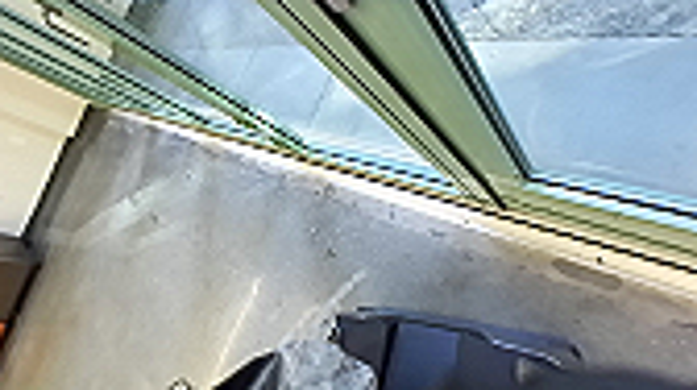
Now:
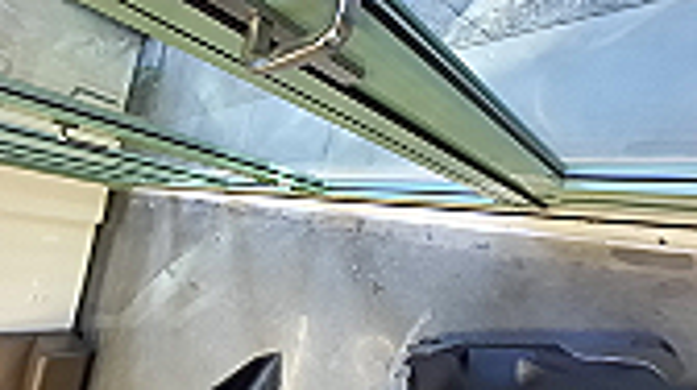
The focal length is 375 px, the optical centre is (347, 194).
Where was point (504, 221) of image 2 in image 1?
[464, 215]
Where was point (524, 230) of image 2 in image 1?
[481, 226]
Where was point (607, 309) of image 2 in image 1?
[535, 312]
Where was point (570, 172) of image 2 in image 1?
[536, 177]
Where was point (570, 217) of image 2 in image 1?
[525, 223]
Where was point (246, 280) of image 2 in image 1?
[207, 222]
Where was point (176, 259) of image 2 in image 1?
[141, 189]
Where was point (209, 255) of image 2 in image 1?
[176, 191]
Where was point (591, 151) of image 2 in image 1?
[560, 166]
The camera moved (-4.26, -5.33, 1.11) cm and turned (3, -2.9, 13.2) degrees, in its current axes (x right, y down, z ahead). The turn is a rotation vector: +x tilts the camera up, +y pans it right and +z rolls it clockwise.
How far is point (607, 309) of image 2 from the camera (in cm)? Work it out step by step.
Same point in image 1: (535, 312)
Lens distortion: small
Without the rotation = (535, 312) rotated by (-3, 2.9, -13.2) degrees = (588, 287)
Shift in y = 287 - 309 = -22 px
Pixels from centre = 287 - 194 = 93 px
Depth = (focal length × move down - pixels from centre × move ahead) / shift = (375 × (-5.33) - 93 × 1.11) / (-22) = (-1998.75 - 103.23) / (-22) = -2101.98 / (-22) = 95.5 cm
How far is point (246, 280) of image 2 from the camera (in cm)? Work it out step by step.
Same point in image 1: (207, 222)
Lens distortion: small
Without the rotation = (207, 222) rotated by (-3, 2.9, -13.2) degrees = (239, 270)
Shift in y = 270 - 280 = -10 px
Pixels from centre = 270 - 194 = 76 px
Depth = (focal length × move down - pixels from centre × move ahead) / shift = (375 × (-5.33) - 76 × 1.11) / (-10) = (-1998.75 - 84.36) / (-10) = -2083.11 / (-10) = 208.3 cm
